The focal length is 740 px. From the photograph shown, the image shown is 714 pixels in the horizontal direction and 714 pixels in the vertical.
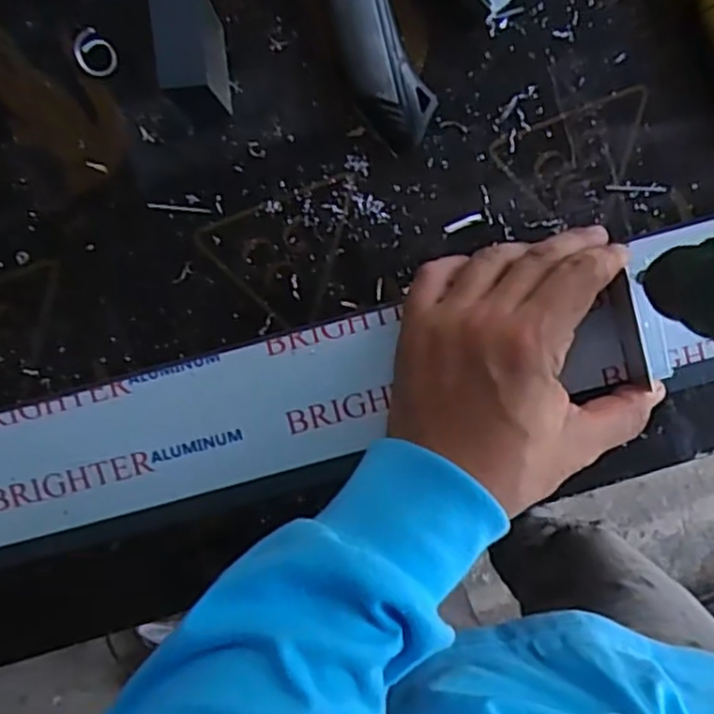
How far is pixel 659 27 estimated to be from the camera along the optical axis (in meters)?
0.405

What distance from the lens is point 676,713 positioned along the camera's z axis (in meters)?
0.384

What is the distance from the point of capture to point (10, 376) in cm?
39.9

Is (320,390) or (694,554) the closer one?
(320,390)

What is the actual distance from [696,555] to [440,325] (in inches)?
45.09

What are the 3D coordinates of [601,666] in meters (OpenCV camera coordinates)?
(0.136, 0.172, 0.410)

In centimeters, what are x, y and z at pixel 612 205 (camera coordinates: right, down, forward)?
(14.2, -8.5, 41.0)

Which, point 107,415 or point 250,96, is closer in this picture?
point 107,415

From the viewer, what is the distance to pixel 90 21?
0.378m

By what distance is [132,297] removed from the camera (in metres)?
0.400

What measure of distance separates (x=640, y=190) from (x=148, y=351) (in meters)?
0.286

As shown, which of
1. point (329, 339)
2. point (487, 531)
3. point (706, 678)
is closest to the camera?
point (487, 531)

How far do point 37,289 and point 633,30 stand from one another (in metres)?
0.353

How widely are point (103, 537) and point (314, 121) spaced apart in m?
0.256

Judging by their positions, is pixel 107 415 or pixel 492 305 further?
pixel 107 415

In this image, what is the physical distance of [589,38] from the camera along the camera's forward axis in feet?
1.310

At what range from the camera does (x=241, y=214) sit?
15.68 inches

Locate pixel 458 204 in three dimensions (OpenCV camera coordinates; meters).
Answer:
(0.056, -0.084, 0.405)

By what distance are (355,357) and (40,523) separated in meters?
0.172

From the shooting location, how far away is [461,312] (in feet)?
1.038

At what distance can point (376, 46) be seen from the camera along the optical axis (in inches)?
14.73

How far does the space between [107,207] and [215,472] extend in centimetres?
15.5

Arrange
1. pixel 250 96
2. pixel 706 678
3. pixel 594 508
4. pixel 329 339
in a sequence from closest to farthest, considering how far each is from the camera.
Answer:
1. pixel 329 339
2. pixel 250 96
3. pixel 706 678
4. pixel 594 508
